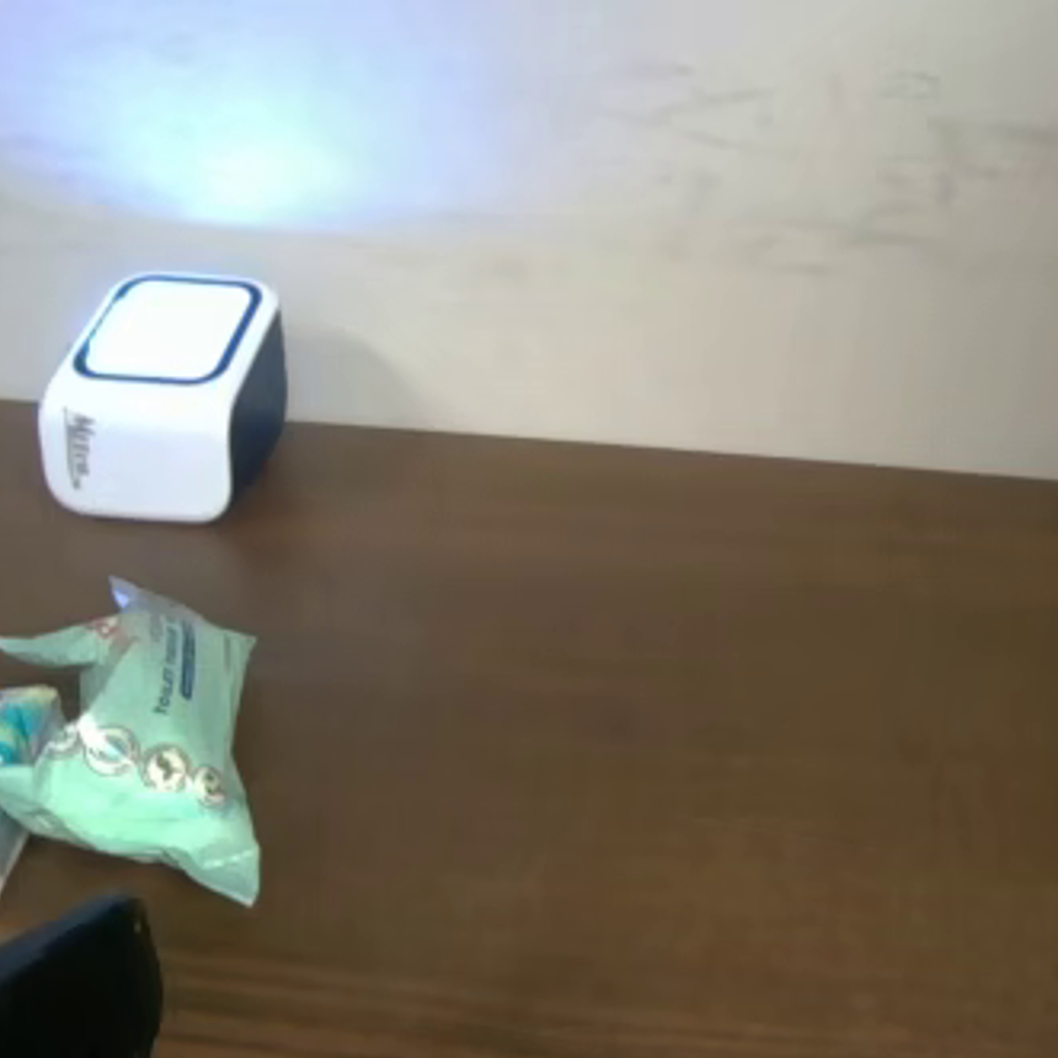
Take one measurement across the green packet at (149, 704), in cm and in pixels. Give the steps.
Actual size ≈ 8.2 cm
Edge pixels: (100, 847), (182, 608)
Size in pixels = √((182 - 100)² + (847 - 608)²) = 253 px
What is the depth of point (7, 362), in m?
0.617
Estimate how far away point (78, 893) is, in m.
0.306
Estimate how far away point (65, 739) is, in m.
0.300
